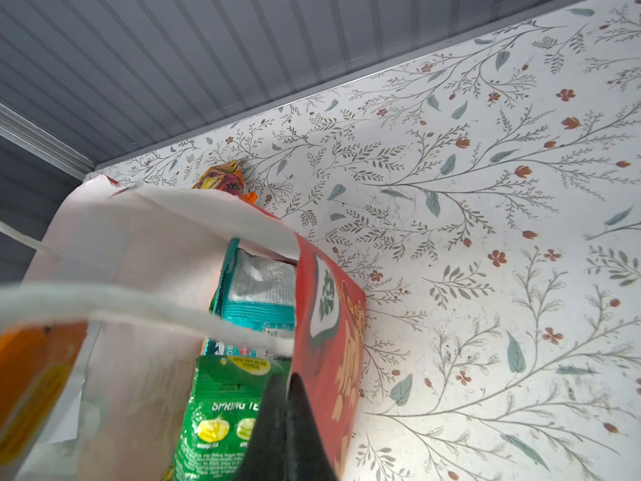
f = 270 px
<question>I need to know which is nearer the camera, the spot at pixel column 286, row 222 or the spot at pixel column 513, row 395.</question>
<answer>the spot at pixel column 513, row 395</answer>
<question>Give an estimate of the distance between the spot at pixel column 460, row 98 and the spot at pixel column 286, row 222. Measure in centimeters.</question>
<answer>29.8 centimeters</answer>
<question>Camera-to-spot at pixel column 484, row 252 range, in centimeters?</question>
<answer>32.8 centimeters</answer>
<question>Please report the distance between the lens and the spot at pixel column 298, row 83. Measure in centimeters.</question>
<answer>53.2 centimeters</answer>
